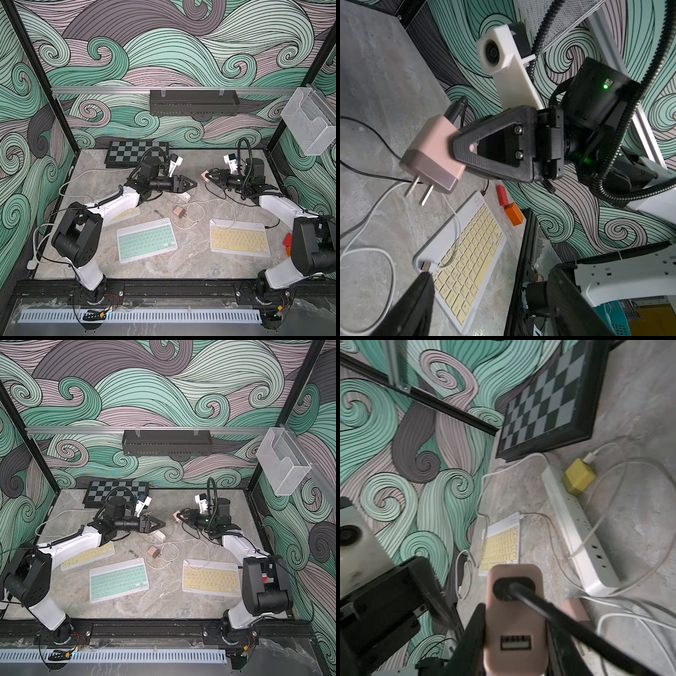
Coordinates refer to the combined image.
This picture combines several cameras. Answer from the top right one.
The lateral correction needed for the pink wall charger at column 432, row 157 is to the left.
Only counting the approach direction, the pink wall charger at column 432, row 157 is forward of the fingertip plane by 6.6 centimeters.
